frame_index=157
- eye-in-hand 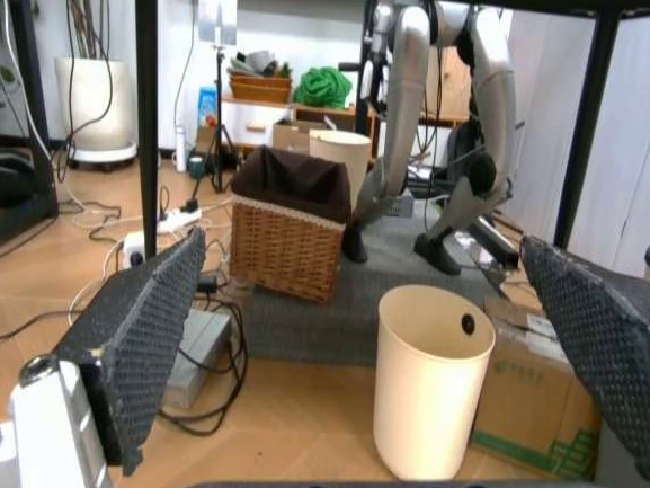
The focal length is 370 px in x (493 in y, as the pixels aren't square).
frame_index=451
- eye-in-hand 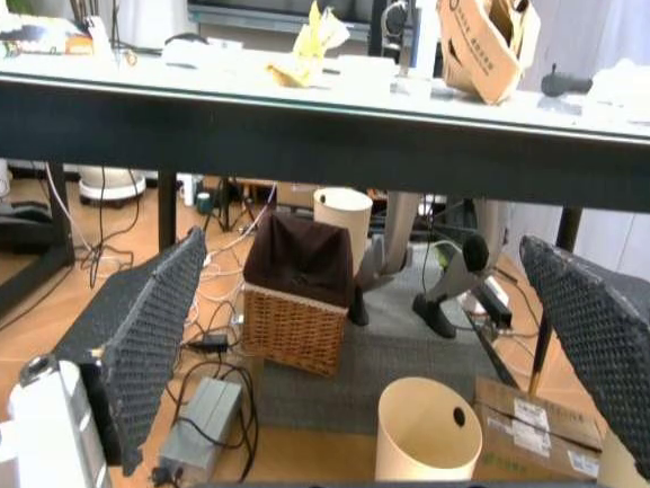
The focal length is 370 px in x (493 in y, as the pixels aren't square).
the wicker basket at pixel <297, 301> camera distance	41 inches
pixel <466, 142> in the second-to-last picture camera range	91 inches
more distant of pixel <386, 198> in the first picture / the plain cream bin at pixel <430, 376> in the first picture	pixel <386, 198> in the first picture
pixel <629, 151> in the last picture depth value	10 inches
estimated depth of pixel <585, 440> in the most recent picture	35 inches
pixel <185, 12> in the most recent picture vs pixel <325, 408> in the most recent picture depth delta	53 inches
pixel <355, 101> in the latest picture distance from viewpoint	10 inches
